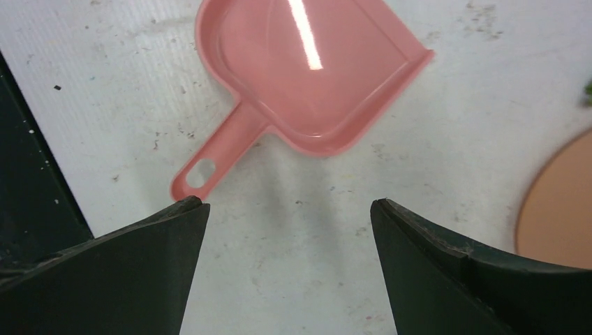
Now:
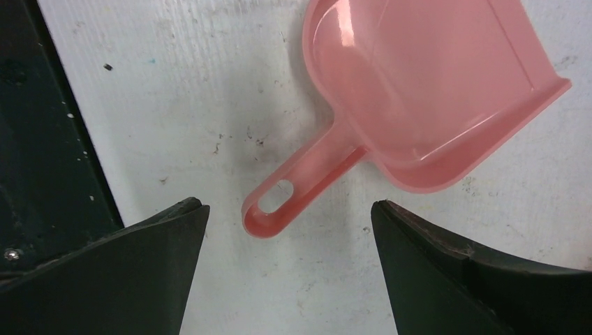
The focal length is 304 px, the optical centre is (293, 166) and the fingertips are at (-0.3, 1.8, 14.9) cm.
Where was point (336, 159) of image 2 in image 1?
[247, 137]
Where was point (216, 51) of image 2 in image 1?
[143, 65]
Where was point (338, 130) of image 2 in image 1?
[243, 113]
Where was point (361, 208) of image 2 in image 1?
[290, 183]
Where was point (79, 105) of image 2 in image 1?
[37, 121]
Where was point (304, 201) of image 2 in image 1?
[224, 173]
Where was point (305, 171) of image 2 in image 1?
[222, 149]
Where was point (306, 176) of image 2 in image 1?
[224, 153]
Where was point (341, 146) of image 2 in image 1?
[248, 126]
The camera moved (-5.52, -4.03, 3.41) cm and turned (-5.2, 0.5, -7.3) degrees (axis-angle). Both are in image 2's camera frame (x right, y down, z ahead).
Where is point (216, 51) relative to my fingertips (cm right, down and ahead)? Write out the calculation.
Match in image 1: (143, 65)
Lens distortion: small
Without the rotation = (143, 65) rotated by (5.2, -0.5, 7.3) degrees = (150, 13)
Disparity in x = 150 - 216 = -66 px
Pixels from centre = 150 - 293 = -143 px
Depth = (focal length * move right - pixels from centre * move ahead) / disparity = (304 * (-5.52) - (-143) * 3.41) / (-66) = (-1678.08 - (-487.63)) / (-66) = -1190.45 / (-66) = 18.0 cm
Right of the camera = (x - centre x) * depth / focal length = (216 - 293) * 18.0 / 304 = -4.6 cm
Down from the camera = (y - centre y) * depth / focal length = (51 - 166) * 18.0 / 304 = -6.8 cm
Offset = (right, down, depth) - fingertips = (-4.6, -6.8, 18.0) - (-0.3, 1.8, 14.9) = (-4.3, -8.6, 3.1) cm
Between the fingers? no
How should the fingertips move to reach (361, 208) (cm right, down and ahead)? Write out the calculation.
Match in image 1: (290, 183)
Lens distortion: small
Without the rotation = (290, 183) rotated by (5.2, -0.5, 7.3) degrees = (287, 155)
Disparity in x = 287 - 361 = -74 px
Pixels from centre = 287 - 293 = -6 px
Depth = (focal length * move right - pixels from centre * move ahead) / disparity = (304 * (-5.52) - (-6) * 3.41) / (-74) = (-1678.08 - (-20.46)) / (-74) = -1657.62 / (-74) = 22.4 cm
Right of the camera = (x - centre x) * depth / focal length = (361 - 293) * 22.4 / 304 = 5.0 cm
Down from the camera = (y - centre y) * depth / focal length = (208 - 166) * 22.4 / 304 = 3.1 cm
Offset = (right, down, depth) - fingertips = (5.0, 3.1, 22.4) - (-0.3, 1.8, 14.9) = (5.3, 1.3, 7.5) cm
Between the fingers? no
